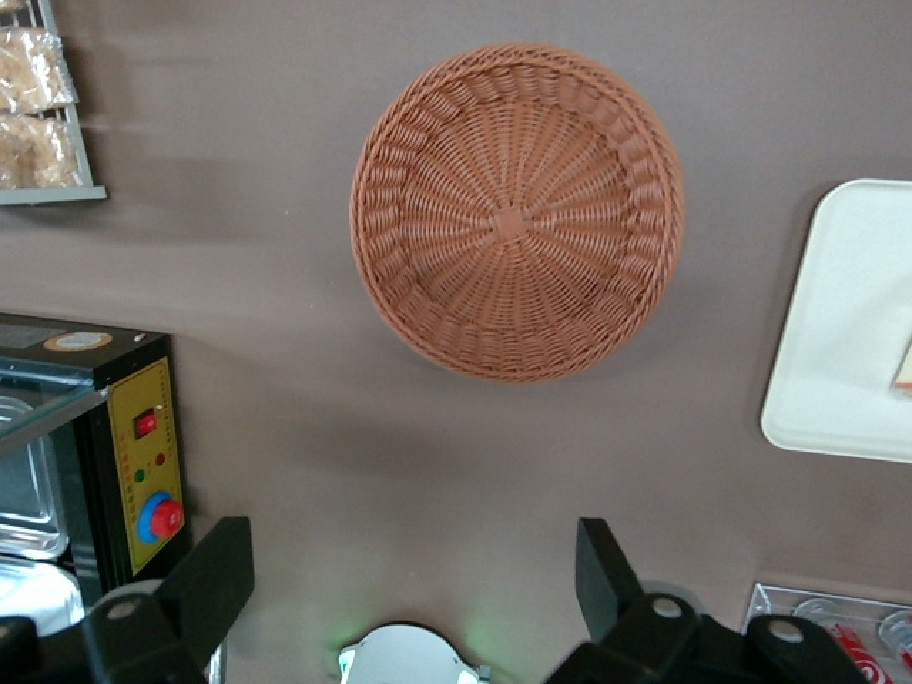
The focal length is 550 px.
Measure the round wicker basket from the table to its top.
Roughly 59 mm
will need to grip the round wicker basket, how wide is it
Roughly 288 mm
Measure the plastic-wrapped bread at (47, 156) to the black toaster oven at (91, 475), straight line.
Roughly 318 mm
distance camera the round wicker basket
Roughly 519 mm
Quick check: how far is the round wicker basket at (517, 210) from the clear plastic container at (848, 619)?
Roughly 584 mm
